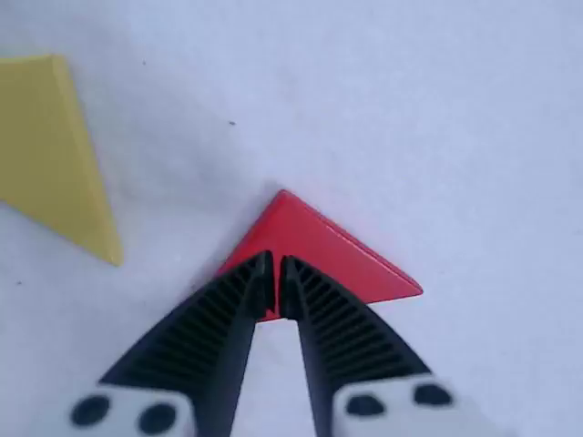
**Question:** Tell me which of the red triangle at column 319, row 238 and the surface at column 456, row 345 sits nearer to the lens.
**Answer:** red triangle at column 319, row 238

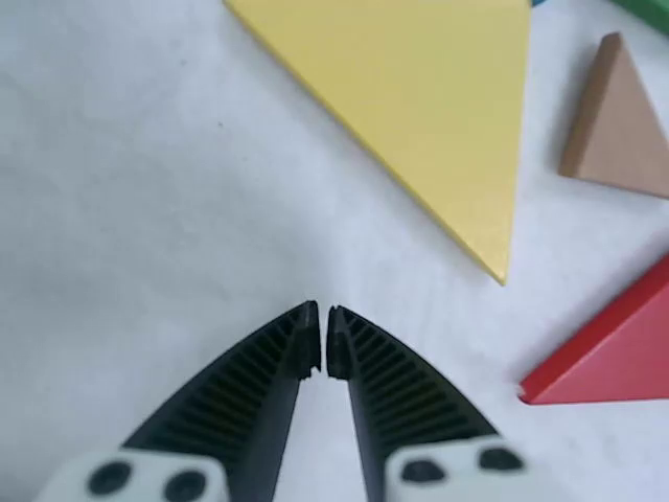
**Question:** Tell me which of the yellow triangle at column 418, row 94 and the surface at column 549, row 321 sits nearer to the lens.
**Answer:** yellow triangle at column 418, row 94

